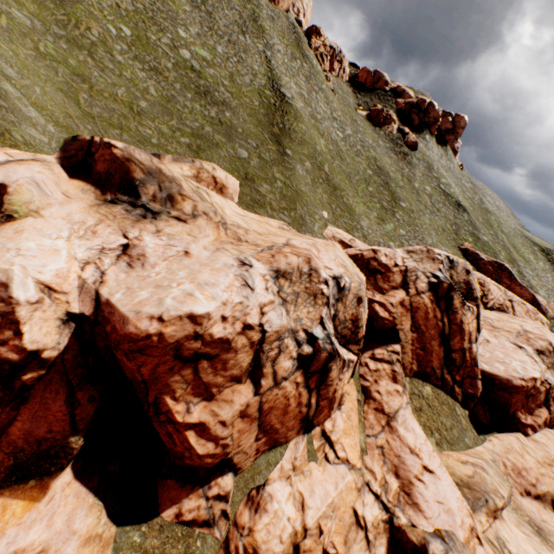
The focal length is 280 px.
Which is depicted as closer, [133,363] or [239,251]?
[133,363]

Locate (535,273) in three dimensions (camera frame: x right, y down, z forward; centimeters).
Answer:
(5297, -80, 5678)

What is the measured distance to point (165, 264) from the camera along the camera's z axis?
13406 mm

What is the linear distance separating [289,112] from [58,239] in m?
31.7

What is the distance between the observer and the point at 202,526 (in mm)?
11445

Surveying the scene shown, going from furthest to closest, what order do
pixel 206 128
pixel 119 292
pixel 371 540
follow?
pixel 206 128 > pixel 371 540 > pixel 119 292

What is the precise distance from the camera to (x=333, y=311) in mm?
15797

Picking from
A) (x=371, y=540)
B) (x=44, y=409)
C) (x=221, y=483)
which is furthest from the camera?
(x=371, y=540)

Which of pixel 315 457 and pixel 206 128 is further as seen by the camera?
pixel 206 128

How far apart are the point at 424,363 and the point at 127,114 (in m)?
31.1

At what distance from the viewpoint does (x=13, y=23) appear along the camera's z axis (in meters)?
17.4

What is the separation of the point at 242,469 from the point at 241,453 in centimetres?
151

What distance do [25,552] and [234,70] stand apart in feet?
136

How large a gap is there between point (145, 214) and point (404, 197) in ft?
133

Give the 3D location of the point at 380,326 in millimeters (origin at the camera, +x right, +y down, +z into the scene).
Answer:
(8122, 3908, 21750)

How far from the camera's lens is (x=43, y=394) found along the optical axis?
9234 mm

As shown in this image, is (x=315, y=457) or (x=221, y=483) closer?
(x=221, y=483)

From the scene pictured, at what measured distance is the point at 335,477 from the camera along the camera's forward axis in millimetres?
14883

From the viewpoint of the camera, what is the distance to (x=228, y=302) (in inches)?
432

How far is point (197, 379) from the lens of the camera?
1095 cm

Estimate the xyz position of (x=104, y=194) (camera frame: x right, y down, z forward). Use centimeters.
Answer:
(-970, -464, 1556)

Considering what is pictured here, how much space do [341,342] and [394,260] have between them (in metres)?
10.8

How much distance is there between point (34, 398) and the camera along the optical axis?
9.26m
